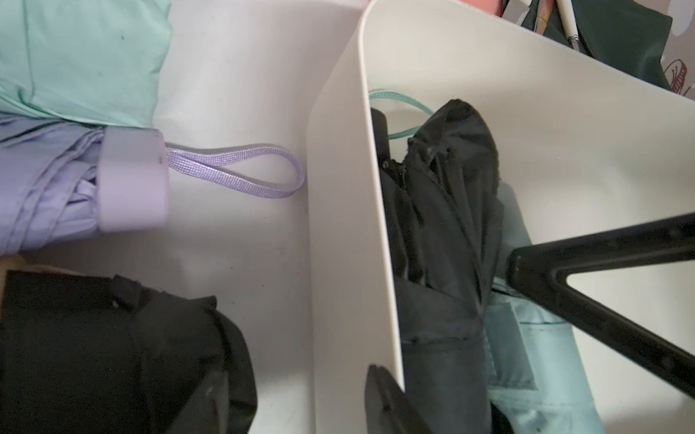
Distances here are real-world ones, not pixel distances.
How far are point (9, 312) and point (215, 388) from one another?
6.2 cm

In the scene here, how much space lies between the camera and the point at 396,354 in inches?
3.92

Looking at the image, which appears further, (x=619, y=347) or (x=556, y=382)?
(x=556, y=382)

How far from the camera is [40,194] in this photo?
86mm

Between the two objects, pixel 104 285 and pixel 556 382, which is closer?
pixel 104 285

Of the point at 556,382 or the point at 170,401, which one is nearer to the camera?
the point at 170,401

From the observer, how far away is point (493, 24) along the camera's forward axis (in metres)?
0.18

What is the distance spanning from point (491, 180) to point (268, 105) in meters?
0.13

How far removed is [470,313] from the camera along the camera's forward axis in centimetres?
12.4

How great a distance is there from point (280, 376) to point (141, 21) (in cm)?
14.8

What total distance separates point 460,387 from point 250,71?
0.598ft

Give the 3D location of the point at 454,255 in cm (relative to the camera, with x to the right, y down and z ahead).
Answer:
(3.7, 1.3, 12.7)

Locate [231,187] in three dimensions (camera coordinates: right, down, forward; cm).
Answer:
(-6.2, -1.5, 16.6)

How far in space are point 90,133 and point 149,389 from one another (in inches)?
3.48

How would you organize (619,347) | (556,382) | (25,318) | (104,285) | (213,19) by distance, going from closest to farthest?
(25,318) < (104,285) < (619,347) < (556,382) < (213,19)

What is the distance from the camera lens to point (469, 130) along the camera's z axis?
0.502ft

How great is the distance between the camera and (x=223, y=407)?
87mm

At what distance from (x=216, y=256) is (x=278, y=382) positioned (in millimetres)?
63

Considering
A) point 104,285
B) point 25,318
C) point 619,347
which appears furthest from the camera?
point 619,347

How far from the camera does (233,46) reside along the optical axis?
0.19 meters

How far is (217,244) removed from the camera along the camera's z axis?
156 millimetres

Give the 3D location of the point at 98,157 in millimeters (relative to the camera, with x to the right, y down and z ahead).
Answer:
(-88, -20, 103)

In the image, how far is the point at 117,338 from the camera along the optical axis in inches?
3.41
